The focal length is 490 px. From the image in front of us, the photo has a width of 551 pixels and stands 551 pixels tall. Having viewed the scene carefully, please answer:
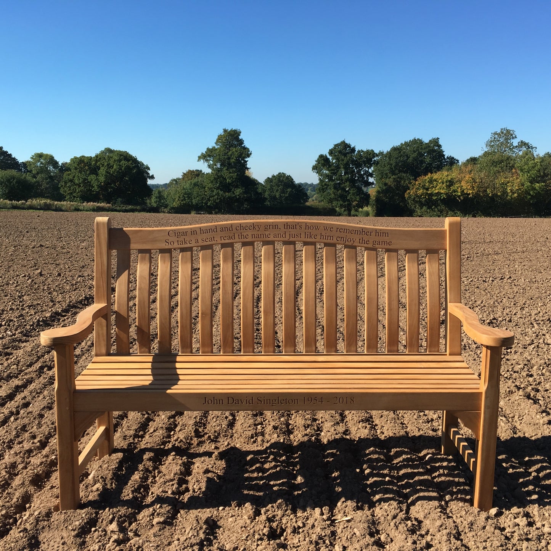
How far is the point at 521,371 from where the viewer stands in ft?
13.6

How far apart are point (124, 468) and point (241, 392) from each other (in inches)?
39.1

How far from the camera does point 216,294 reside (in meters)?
7.07

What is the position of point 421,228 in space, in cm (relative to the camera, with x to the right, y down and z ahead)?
(84, -27, 280)

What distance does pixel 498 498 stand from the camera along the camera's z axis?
2502 millimetres

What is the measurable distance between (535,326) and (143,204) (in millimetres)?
61563

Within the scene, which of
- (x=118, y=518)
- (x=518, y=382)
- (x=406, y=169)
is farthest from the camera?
(x=406, y=169)

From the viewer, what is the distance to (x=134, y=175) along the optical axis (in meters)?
59.2

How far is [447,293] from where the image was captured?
2930mm

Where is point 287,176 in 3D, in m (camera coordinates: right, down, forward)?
(1.90, -15.85, 78.69)

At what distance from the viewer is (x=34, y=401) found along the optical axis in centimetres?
358

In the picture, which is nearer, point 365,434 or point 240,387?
point 240,387

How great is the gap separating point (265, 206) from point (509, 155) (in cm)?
2709

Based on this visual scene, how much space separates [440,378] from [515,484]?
2.51ft

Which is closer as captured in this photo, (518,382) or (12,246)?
(518,382)

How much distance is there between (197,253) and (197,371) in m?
8.33

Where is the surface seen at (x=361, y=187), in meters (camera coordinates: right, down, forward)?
(9.32, -9.48, 53.00)

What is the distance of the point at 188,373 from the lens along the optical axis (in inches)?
102

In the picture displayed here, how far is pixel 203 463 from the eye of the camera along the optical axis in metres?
2.85

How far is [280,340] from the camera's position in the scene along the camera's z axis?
4926 mm

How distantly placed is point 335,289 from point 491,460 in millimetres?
1216

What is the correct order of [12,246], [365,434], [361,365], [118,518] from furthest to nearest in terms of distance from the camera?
1. [12,246]
2. [365,434]
3. [361,365]
4. [118,518]

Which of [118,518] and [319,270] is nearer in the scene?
[118,518]
